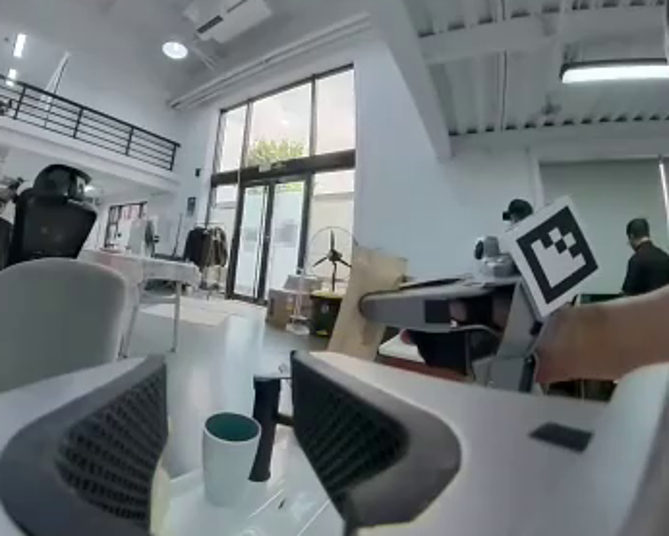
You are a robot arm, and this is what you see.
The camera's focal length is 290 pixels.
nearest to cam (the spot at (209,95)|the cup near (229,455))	The cup near (229,455).
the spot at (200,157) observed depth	5.35 metres.
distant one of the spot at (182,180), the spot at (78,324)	The spot at (182,180).
